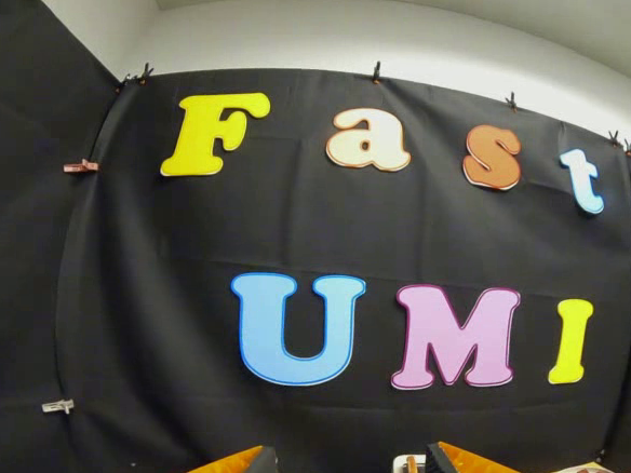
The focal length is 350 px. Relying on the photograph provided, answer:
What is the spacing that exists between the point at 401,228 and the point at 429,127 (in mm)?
391

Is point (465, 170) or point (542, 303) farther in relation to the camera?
point (465, 170)

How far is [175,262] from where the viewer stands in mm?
873

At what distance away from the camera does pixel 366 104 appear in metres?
1.01

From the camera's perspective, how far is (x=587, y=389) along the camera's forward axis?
73.0 cm

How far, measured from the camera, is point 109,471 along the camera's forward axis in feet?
2.12

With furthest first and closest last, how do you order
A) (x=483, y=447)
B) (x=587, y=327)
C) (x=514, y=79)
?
(x=514, y=79) → (x=587, y=327) → (x=483, y=447)

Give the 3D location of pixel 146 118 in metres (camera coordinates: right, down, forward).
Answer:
(-0.568, -0.473, 1.012)

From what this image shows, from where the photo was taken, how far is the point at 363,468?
70.9 cm

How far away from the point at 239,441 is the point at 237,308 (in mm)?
404

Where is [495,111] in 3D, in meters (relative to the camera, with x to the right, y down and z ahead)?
(0.586, -0.510, 0.996)

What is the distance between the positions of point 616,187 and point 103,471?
201.7 cm

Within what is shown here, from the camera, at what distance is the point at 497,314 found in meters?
0.81

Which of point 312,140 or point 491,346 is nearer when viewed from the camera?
point 491,346

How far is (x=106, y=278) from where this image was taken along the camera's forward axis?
0.83m

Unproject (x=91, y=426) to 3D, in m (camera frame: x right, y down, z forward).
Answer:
(-0.658, 0.558, 0.683)

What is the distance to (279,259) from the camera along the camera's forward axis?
875 mm

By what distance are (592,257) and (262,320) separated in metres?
1.03

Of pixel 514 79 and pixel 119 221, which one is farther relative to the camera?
pixel 514 79

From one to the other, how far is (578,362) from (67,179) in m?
1.64

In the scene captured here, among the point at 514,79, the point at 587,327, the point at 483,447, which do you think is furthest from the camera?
the point at 514,79

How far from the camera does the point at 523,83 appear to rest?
42.18 inches

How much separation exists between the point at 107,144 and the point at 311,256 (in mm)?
789
